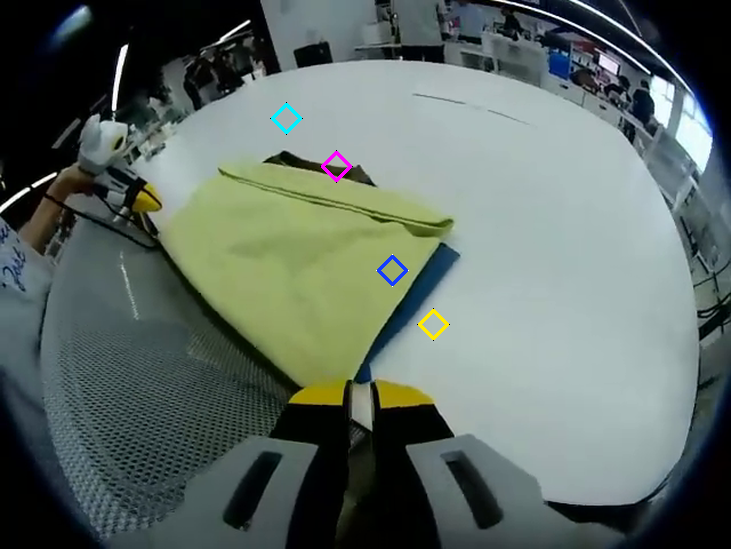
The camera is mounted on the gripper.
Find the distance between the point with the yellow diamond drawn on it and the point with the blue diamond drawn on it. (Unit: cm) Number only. 5.1
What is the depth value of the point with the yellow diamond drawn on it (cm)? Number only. 16.8
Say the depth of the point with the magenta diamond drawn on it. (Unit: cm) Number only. 27.4
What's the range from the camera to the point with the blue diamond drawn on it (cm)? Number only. 18.1
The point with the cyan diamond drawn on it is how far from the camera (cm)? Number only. 46.1
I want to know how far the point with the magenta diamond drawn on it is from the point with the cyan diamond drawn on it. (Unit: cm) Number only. 33.4
